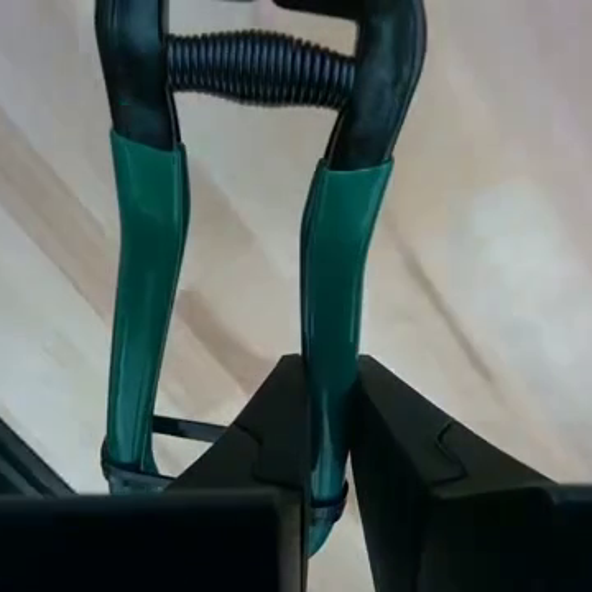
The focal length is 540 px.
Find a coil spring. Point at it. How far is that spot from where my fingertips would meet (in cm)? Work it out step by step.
Where the fingertips would meet: at (339, 385), depth ≈ 10.9 cm
Coil spring: at (262, 68), depth ≈ 7.7 cm
Forward = object depth − fingertip depth = 7.7 − 10.9 = -3.2 cm
Right of the fingertips ≈ -1.4 cm
Down from the fingertips ≈ -5.1 cm
Straight-line distance = √(forward² + right² + down²) = √((-3.2)² + (-1.4)² + (-5.1)²) = 6.2 cm
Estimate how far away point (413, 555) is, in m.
0.072
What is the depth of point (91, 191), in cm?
19.2
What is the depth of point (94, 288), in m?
0.205
